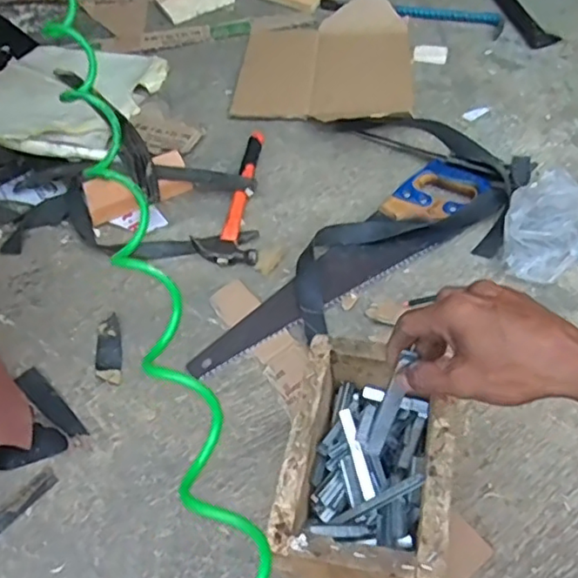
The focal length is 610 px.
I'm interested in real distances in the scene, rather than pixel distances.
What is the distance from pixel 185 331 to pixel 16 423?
222 mm

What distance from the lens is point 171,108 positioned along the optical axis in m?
1.04

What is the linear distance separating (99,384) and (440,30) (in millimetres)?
857

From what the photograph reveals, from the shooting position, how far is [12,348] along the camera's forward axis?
31.35 inches

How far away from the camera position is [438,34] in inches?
43.34

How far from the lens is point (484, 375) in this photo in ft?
1.26

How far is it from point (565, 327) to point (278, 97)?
2.596 feet

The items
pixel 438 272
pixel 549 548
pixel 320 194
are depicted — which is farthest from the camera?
pixel 320 194

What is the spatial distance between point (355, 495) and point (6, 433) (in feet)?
1.34

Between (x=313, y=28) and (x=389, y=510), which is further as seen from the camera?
(x=313, y=28)

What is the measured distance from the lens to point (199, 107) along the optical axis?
1037 mm

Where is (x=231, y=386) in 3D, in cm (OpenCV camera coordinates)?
(-7.1, 11.8, 74.2)

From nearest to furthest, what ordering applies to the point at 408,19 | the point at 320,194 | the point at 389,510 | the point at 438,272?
the point at 389,510
the point at 438,272
the point at 320,194
the point at 408,19

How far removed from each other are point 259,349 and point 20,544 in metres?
0.33

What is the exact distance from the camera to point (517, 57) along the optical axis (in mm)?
1051

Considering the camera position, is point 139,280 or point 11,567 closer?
point 11,567

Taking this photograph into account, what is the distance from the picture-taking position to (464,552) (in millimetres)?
611

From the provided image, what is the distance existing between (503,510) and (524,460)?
0.07 m

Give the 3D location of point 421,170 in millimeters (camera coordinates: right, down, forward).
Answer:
(196, -175, 889)

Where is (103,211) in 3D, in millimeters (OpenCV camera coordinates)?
(-271, -112, 885)

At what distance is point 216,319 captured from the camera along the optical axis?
79.5 centimetres

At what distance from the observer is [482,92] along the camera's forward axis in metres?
1.00
